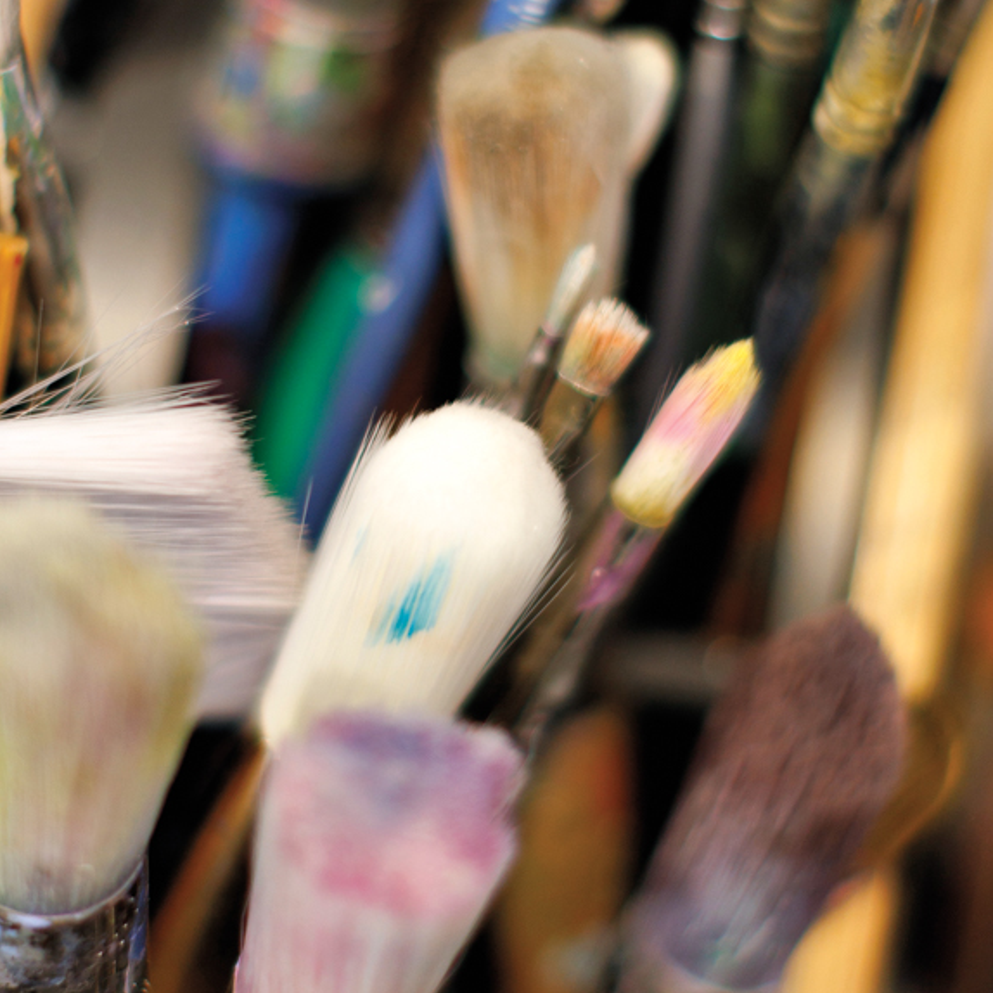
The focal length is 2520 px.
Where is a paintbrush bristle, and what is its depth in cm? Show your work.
Position in the image: (51, 699)
Edge pixels: (35, 497), (66, 912)
Size in pixels = √((66 − 35)² + (912 − 497)²) = 416 px
True size ≈ 5.2 cm
Distance from the camera = focal length × true size / size in pixels = 2520 × 5.2 / 416 = 31.5 cm
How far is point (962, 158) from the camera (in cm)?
52.5
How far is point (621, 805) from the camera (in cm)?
49.4
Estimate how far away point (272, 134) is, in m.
0.47
